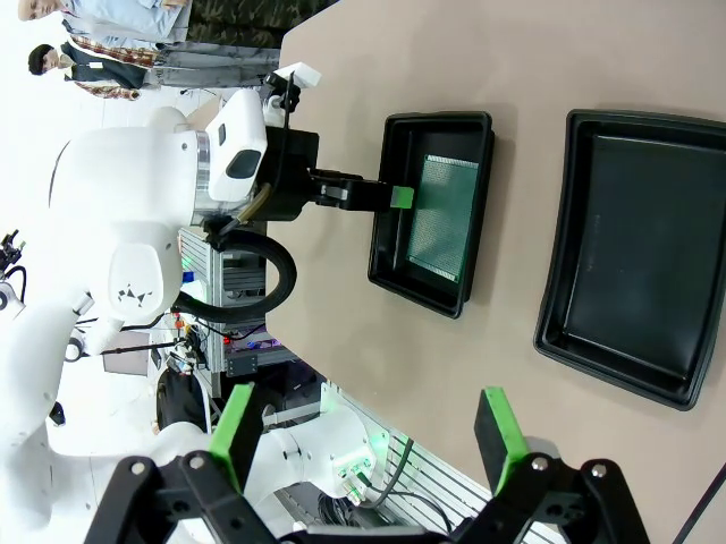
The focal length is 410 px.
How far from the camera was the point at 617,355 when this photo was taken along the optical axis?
10.44 inches

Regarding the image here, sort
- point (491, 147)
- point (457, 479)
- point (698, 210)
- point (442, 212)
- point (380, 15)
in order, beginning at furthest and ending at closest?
point (457, 479) > point (380, 15) > point (442, 212) > point (491, 147) > point (698, 210)

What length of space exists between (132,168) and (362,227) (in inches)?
12.04

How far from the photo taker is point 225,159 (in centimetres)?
29.1

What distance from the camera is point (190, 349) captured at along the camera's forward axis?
190.7 cm

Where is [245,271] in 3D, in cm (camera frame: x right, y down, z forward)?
(-65.5, -7.0, 221.7)

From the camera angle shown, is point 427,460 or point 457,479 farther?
point 427,460

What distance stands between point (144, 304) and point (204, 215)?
0.091 meters

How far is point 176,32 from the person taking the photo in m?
1.463

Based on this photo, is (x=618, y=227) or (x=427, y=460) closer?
(x=618, y=227)

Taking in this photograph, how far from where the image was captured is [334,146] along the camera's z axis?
1.830 ft

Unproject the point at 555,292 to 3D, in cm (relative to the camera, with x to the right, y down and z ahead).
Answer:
(14.7, 0.7, 28.5)

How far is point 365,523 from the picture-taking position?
2.342 ft

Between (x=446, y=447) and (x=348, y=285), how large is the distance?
0.822 ft

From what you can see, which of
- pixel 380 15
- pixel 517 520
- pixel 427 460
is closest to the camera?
pixel 517 520

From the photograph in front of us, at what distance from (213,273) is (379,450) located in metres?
1.170

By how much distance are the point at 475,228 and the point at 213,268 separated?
1466 millimetres

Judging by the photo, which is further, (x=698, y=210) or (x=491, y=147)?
(x=491, y=147)

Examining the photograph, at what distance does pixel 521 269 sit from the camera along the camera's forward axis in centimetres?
34.0

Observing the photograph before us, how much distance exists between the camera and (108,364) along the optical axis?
2488mm

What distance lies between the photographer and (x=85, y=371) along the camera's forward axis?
7.928 ft

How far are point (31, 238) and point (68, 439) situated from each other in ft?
4.883

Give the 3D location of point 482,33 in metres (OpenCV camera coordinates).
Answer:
(0.120, -0.249, 0.337)
